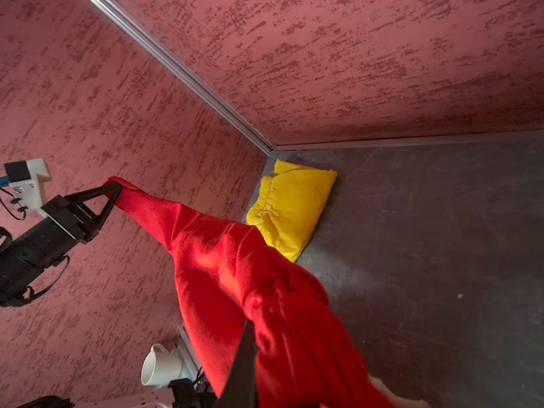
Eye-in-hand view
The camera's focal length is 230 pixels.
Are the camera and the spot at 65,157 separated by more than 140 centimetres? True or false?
false
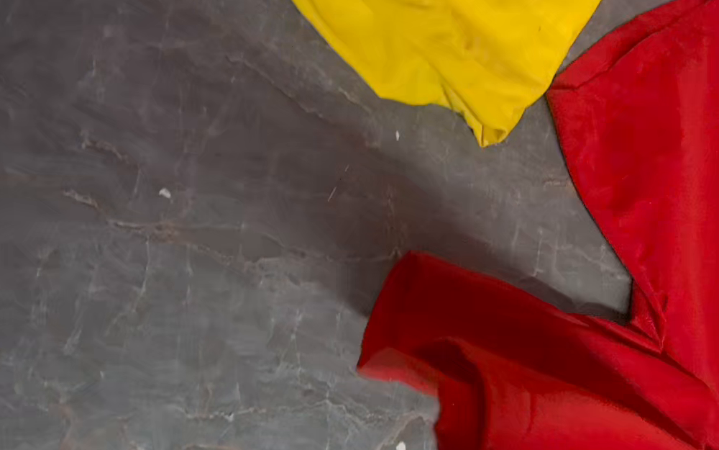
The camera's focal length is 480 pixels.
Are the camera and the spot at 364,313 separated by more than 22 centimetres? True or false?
true
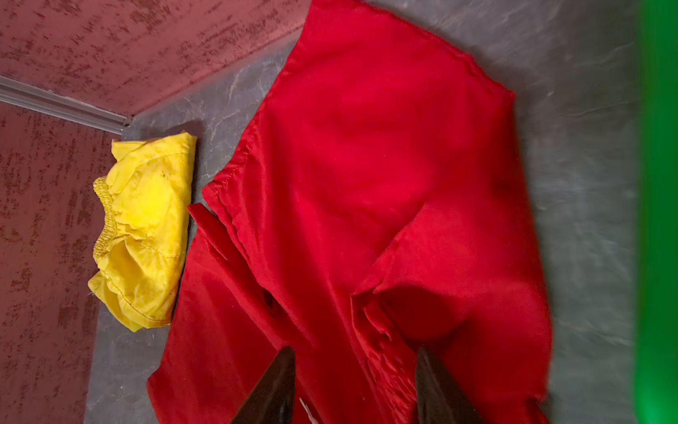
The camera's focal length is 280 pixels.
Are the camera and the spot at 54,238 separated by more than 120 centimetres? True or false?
false
